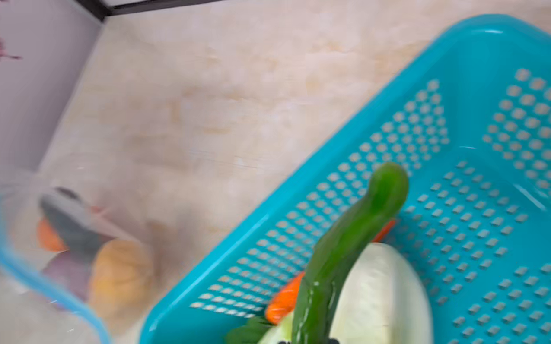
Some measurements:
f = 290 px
### What depth does the camera see the carrot at 283,299 at?
Options: 10.1 inches | 20.9 inches
10.1 inches

### Please determine how far apart the surface at 511,250 and the cabbage at 390,303 are.
Options: 1.1 inches | 9.7 inches | 4.8 inches | 2.3 inches
4.8 inches

### Check if the surface at 441,160 is closer to camera than the cabbage at 390,303.
Options: Yes | No
No

### Identify the one closer to the camera: the slim green pepper at 344,250 or the surface at 529,323.
Options: the slim green pepper at 344,250 | the surface at 529,323
the slim green pepper at 344,250

### More than 18 inches between the camera and the surface at 511,250?
Options: No | Yes
No

### please estimate depth for the surface at 178,33
Options: 21.4 inches | 32.9 inches
21.4 inches

### Depth reading at the surface at 32,113?
Options: 49.7 inches | 26.2 inches | 179.5 inches | 94.5 inches
26.2 inches

### The surface at 93,13 is how far from the camera?
Options: 20.1 inches | 28.2 inches
28.2 inches

